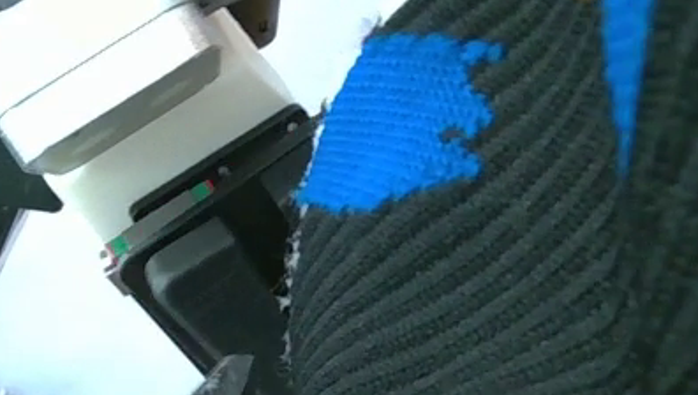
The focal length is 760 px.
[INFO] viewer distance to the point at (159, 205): 18.2 centimeters
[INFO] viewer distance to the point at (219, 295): 17.3 centimeters
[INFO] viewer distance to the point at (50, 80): 13.4 centimeters
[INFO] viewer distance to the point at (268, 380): 18.4 centimeters
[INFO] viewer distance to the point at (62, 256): 68.4 centimeters
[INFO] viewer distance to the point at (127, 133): 15.0 centimeters
